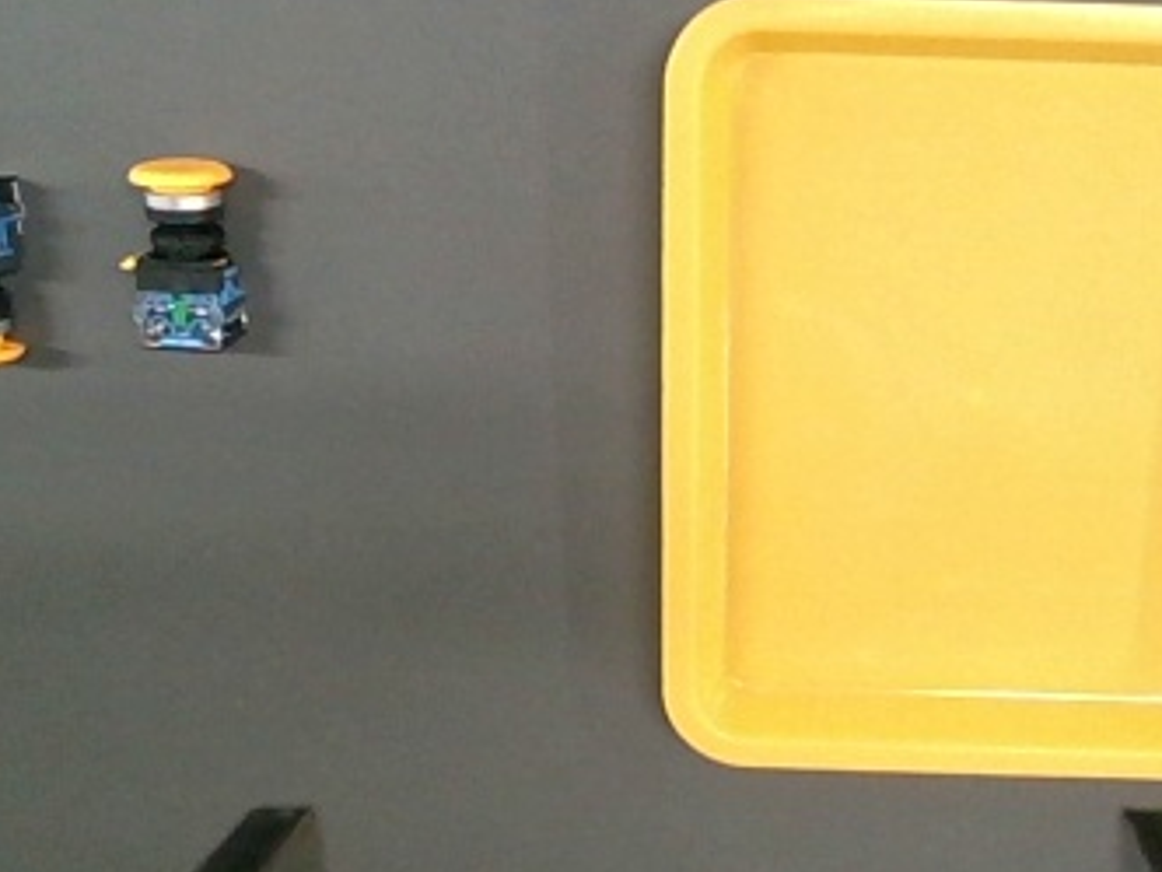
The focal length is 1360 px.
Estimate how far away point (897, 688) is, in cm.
62.3
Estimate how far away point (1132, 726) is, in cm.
61.1
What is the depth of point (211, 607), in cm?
62.3
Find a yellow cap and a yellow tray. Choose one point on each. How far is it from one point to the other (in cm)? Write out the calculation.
Yellow cap: pixel (162, 173), depth ≈ 54.8 cm
Yellow tray: pixel (995, 250), depth ≈ 56.8 cm
Difference across the image ≈ 34.2 cm
Depth difference = 56.8 − 54.8 = 2.0 cm
Total distance = √(difference across the image² + depth difference²) = √(34.2² + 2.0²) = 34.3 cm
